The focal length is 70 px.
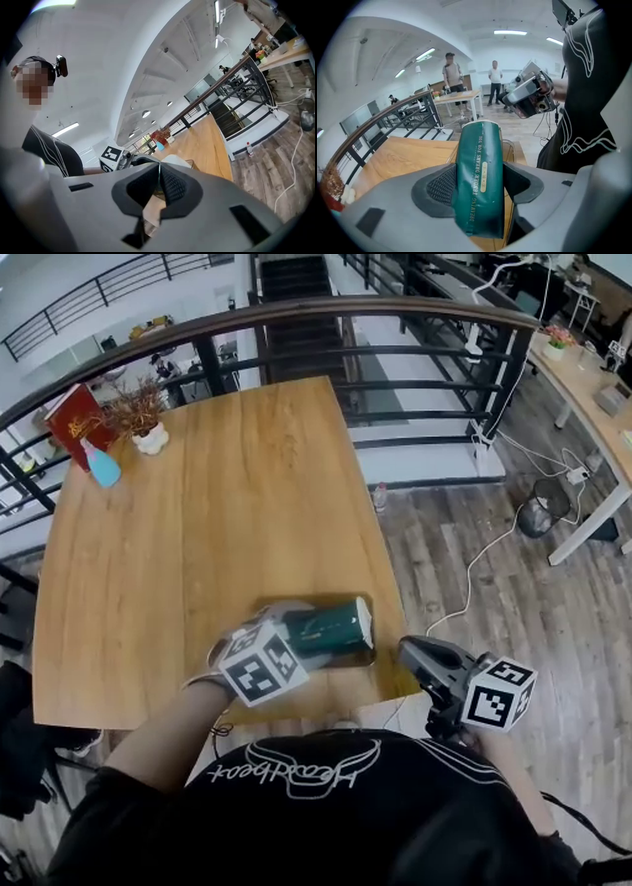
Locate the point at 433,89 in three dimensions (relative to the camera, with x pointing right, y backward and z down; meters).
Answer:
(-3.454, -4.986, -2.883)

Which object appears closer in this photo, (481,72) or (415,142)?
(415,142)

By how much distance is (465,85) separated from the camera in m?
4.412

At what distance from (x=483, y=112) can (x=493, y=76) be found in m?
1.438

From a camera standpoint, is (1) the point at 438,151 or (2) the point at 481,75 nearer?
(1) the point at 438,151

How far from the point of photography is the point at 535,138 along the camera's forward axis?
4.225 ft

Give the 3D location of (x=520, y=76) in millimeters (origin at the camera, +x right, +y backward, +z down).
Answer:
(127, -178, -149)

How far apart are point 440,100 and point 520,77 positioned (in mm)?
1700

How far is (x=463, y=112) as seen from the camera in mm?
2752

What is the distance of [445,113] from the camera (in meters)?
2.981

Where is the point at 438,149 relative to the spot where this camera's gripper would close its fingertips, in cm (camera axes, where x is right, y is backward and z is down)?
(-19.1, -20.6, 5.4)

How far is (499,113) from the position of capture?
2397 millimetres

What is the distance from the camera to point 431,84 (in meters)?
4.670

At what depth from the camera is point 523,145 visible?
121.2cm

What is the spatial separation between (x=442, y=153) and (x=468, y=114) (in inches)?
92.64

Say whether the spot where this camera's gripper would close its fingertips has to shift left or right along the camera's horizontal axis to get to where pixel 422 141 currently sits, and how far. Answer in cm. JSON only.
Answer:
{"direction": "left", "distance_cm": 33.0}

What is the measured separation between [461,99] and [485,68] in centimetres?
364.6

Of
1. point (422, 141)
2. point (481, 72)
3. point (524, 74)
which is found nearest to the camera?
point (524, 74)

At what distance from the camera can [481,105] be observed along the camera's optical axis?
2.159 metres

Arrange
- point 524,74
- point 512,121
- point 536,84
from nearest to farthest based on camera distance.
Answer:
point 536,84 < point 524,74 < point 512,121

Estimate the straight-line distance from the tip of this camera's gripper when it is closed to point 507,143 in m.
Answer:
0.226

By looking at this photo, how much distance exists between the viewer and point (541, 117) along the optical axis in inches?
73.72

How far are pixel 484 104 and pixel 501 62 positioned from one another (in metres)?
2.720

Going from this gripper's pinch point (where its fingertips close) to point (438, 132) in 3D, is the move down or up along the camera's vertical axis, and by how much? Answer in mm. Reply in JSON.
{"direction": "down", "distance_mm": 82}

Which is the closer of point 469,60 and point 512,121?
point 512,121

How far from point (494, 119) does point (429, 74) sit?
225.34 inches

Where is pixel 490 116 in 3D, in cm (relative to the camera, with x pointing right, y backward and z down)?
(41.6, -226.4, -29.9)
